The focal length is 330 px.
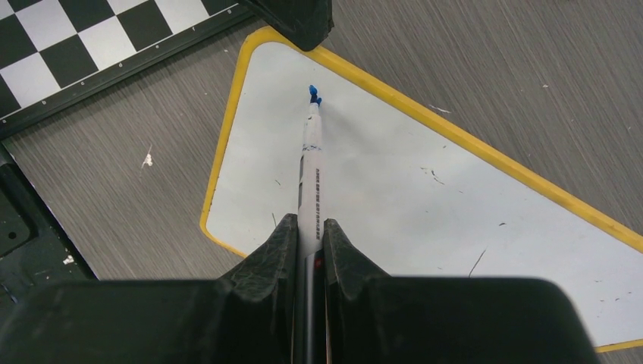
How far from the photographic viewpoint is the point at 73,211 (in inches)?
11.90

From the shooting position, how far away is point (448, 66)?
338mm

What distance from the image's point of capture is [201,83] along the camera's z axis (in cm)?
31.1

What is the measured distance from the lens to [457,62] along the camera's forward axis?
0.34m

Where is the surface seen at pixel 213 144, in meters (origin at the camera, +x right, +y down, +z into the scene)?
(-0.100, -0.040, 0.314)

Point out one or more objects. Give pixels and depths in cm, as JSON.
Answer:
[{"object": "whiteboard", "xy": [425, 174], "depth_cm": 17.0}, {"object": "white marker", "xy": [309, 167], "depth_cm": 13.5}]

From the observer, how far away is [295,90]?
15.6 cm

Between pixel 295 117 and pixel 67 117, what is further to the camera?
pixel 67 117

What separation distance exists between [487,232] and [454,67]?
220mm

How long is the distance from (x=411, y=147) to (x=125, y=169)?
269 millimetres

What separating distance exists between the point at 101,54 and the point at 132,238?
166mm

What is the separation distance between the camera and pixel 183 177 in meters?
0.31

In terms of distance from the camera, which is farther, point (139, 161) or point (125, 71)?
point (139, 161)

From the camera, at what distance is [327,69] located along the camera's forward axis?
0.472ft

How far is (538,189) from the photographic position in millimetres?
155

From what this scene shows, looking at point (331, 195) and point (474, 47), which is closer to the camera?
point (331, 195)

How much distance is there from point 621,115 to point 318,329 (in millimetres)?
447

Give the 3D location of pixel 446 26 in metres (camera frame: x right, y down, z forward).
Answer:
(0.133, -0.165, 0.337)
